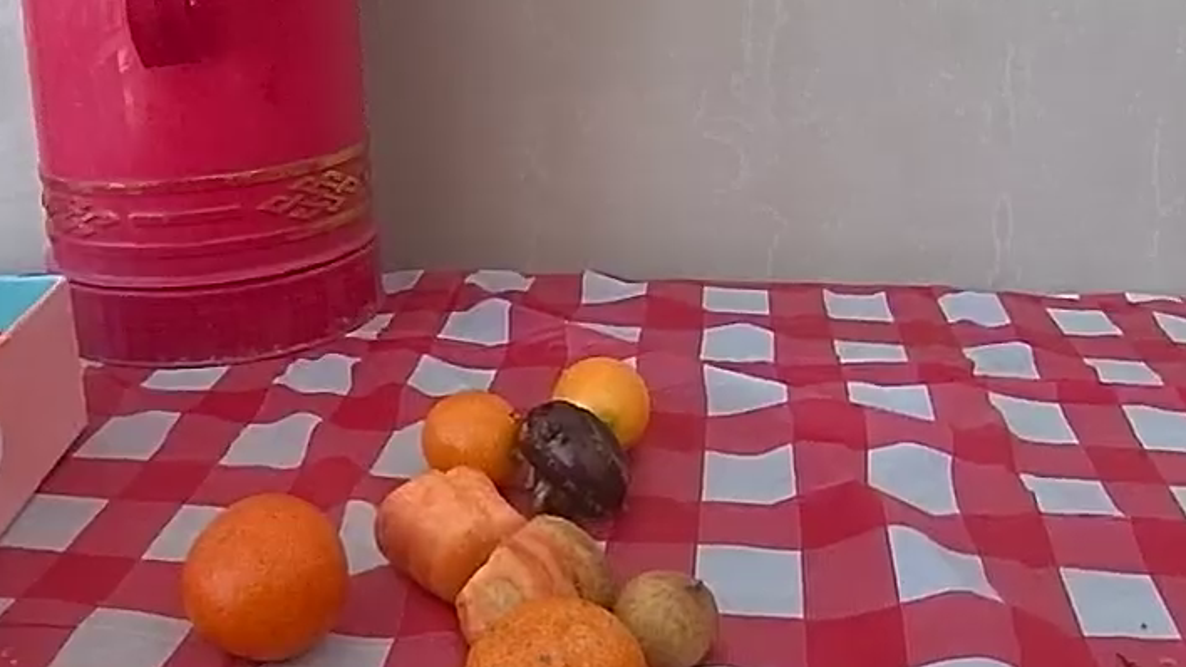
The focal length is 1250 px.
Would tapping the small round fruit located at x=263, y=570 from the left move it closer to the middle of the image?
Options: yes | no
yes

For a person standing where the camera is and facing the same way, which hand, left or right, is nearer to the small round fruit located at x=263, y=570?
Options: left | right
left

